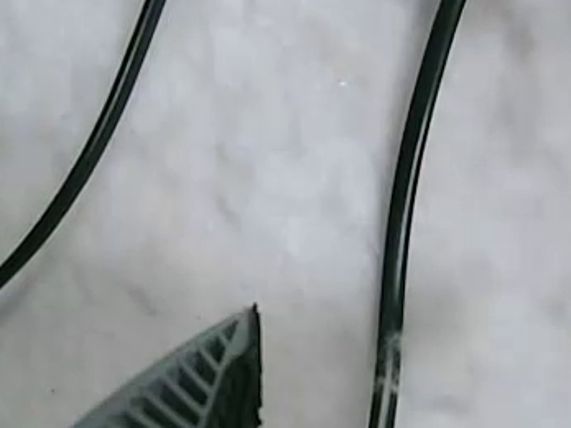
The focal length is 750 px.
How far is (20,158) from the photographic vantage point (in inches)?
6.74

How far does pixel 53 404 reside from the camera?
0.166 metres

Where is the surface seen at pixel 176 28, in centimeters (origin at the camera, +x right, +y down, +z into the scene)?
(-2.4, -4.1, 16.6)

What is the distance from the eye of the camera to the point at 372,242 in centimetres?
15.4

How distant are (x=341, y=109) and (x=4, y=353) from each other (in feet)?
0.302

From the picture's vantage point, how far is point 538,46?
150 mm

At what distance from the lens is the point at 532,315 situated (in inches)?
5.81

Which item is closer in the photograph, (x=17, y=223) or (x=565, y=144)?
(x=565, y=144)

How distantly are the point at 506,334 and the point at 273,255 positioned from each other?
0.161 feet

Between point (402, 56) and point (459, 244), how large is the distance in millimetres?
41

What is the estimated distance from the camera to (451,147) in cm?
15.2

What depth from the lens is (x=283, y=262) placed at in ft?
0.517

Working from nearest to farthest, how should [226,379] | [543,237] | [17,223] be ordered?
[226,379]
[543,237]
[17,223]

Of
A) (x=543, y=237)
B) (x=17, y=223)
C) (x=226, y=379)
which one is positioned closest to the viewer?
(x=226, y=379)

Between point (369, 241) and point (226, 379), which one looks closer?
point (226, 379)

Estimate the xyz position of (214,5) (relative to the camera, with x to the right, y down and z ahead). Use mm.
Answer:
(-16, -46, 164)

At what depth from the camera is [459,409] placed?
0.149 metres

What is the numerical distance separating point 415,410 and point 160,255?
2.45 inches

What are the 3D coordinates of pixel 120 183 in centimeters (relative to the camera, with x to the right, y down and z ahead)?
(-3.7, -0.7, 16.6)

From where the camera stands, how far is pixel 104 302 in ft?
0.541

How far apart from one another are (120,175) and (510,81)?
0.086m

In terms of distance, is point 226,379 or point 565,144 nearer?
point 226,379

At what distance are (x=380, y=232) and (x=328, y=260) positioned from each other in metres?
0.012
